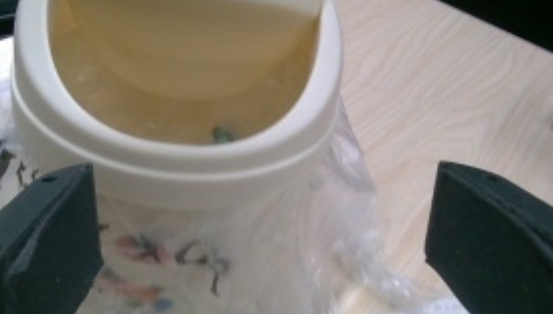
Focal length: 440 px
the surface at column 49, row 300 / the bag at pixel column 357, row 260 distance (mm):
238
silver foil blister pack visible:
No.
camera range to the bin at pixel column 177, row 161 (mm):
134
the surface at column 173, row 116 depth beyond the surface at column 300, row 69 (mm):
39
